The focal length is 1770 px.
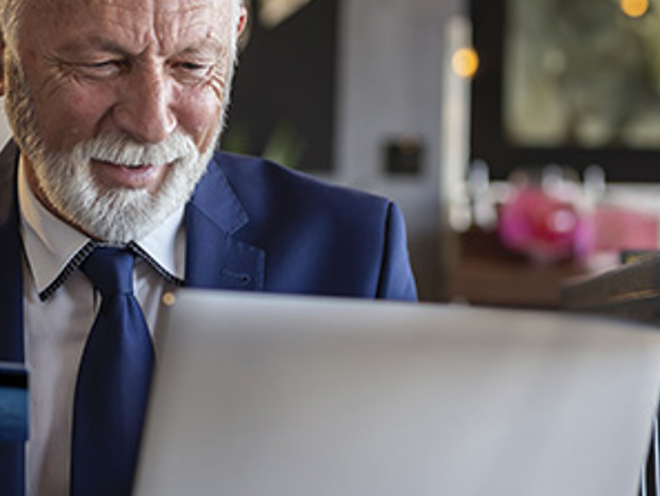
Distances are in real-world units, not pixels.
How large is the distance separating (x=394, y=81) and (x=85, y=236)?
3.97 m

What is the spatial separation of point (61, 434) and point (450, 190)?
404 centimetres

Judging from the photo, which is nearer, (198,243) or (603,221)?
(198,243)

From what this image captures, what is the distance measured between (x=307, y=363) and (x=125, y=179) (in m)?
0.65

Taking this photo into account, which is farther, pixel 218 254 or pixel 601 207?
pixel 601 207

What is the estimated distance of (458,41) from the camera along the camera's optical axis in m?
5.42

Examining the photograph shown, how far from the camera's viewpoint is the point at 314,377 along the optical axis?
833 millimetres

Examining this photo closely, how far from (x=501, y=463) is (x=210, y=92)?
0.68m

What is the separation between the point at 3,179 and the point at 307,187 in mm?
272

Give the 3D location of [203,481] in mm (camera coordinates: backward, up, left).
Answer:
(-846, -112, 61)

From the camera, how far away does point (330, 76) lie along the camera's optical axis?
5398 mm

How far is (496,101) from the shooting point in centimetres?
561

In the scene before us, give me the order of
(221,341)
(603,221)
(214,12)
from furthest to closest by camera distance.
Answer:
1. (603,221)
2. (214,12)
3. (221,341)

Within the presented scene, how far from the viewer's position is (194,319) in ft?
2.61

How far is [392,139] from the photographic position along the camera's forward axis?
5397mm

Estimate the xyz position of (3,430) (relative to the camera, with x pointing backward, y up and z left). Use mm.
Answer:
(-885, -92, 164)

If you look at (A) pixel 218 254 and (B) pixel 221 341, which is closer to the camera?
(B) pixel 221 341

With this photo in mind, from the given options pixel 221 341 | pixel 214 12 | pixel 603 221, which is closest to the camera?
pixel 221 341

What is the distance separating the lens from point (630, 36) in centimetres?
559

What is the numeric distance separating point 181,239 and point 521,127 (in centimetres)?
416

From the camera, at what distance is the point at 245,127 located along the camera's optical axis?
17.7 feet

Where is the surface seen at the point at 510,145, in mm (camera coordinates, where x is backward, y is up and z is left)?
(-5617, 322, -568)

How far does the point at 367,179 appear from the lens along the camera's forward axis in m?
5.39
